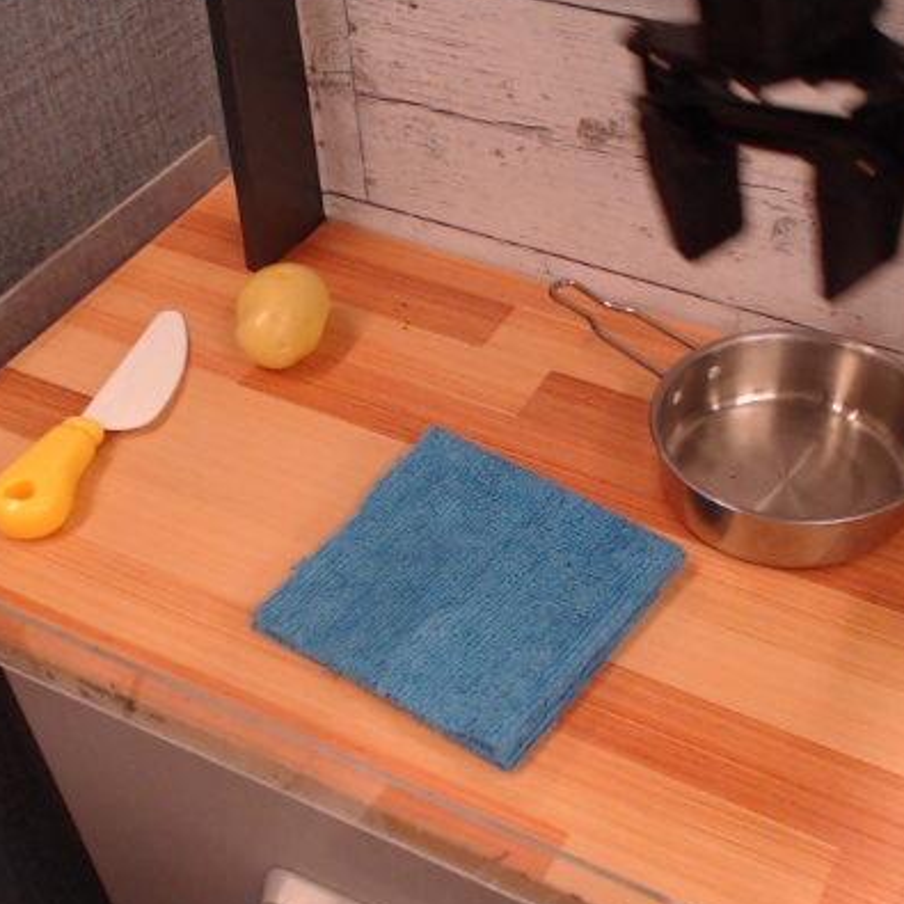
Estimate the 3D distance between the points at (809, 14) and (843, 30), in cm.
1.5
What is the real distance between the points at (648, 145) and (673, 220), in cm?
2.5
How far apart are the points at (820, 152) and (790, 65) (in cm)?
2.4
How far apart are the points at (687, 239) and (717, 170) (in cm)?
2.2
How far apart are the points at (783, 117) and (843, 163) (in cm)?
3.0
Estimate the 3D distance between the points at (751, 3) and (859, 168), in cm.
5.0
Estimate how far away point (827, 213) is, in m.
0.375
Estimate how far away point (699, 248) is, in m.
0.429
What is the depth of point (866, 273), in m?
0.396
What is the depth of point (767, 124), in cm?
38.5
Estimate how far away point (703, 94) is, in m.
0.404
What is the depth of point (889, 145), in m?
0.359
